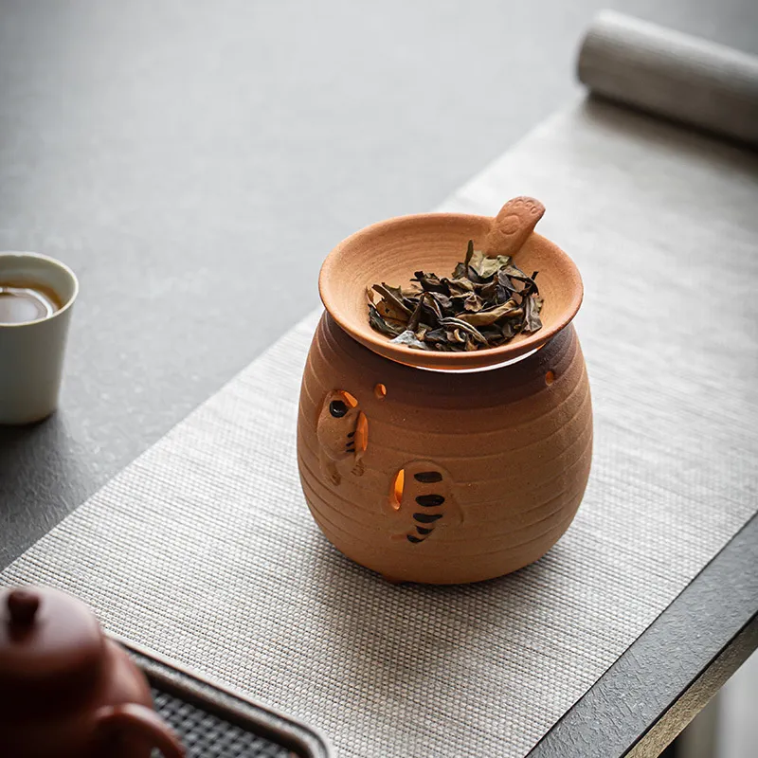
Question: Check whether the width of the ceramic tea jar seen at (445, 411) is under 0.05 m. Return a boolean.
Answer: False

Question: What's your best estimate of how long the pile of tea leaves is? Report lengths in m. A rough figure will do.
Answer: 0.06 m.

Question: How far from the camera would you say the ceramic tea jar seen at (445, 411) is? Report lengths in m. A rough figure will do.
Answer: 0.58 m.

